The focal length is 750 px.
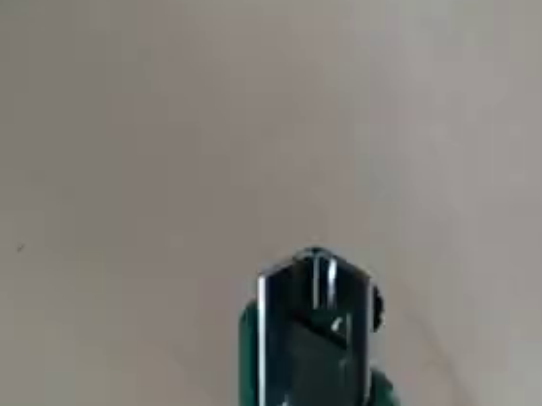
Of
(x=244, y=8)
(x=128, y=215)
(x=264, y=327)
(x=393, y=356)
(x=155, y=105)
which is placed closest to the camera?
(x=264, y=327)

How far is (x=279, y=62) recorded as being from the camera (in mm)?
472

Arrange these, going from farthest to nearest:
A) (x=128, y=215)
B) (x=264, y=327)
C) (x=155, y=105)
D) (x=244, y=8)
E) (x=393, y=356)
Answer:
(x=393, y=356)
(x=128, y=215)
(x=155, y=105)
(x=244, y=8)
(x=264, y=327)

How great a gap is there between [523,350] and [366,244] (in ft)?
0.631

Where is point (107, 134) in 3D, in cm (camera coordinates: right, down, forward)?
(-10.2, -4.3, 49.4)

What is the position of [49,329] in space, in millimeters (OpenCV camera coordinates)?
(-164, 96, 582)

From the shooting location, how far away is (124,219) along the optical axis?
53.1 cm

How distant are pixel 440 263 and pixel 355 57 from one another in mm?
186

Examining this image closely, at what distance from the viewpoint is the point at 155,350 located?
60.2 cm

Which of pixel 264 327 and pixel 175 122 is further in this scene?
pixel 175 122

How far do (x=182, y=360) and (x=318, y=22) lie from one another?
0.297m

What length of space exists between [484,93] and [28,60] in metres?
0.285

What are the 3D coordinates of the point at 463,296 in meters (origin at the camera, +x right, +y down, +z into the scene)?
(0.155, 0.075, 0.588)

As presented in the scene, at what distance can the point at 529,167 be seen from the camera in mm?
523

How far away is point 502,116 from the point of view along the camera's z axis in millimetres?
499

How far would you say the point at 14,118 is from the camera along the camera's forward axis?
485mm

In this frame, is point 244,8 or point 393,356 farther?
point 393,356

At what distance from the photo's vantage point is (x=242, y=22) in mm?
456

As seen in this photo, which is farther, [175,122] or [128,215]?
[128,215]

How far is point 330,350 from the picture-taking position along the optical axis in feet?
0.465

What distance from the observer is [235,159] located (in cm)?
50.8

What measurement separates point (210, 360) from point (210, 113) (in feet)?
0.728
